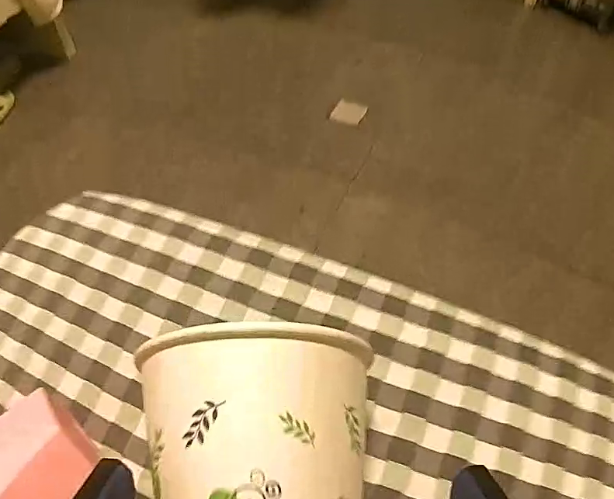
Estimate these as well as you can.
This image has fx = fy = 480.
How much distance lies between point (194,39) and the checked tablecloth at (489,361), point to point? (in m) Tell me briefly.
Looks like 1.353 m.

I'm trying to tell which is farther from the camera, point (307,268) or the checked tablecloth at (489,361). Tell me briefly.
My answer is point (307,268).

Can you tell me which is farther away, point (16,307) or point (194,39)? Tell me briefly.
Probably point (194,39).

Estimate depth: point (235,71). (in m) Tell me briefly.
The camera is 1.170 m from point (235,71).

